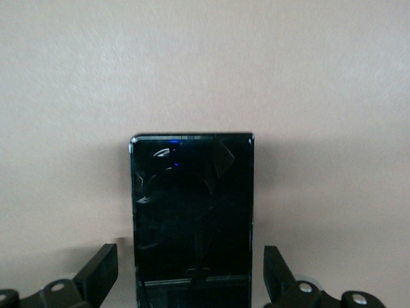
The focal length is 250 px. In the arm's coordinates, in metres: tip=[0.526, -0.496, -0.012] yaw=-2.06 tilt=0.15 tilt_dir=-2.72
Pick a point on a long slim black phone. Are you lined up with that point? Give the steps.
Long slim black phone: pixel (192, 218)
Where the gripper would land: (191, 251)
Error right in the picture ≈ 0.000 m
Error up in the picture ≈ 0.032 m
Picture right, in the arm's axes = (cos(yaw), sin(yaw)) = (cos(-2.06), sin(-2.06)) = (-0.470, -0.883)
Picture up, in the arm's axes = (-sin(yaw), cos(yaw)) = (0.883, -0.470)
Move = error right * picture right + error up * picture up = 0.000 * (-0.470, -0.883) + 0.032 * (0.883, -0.470) = (0.028, -0.015) m
New position = tip + move = (0.526, -0.496) + (0.028, -0.015) = (0.554, -0.511) m
Length of the move = sqrt(0.028^2 + (-0.015)^2) = 0.032 m
Lined up (within 0.02 m)? 0.032 >= 0.02, so no
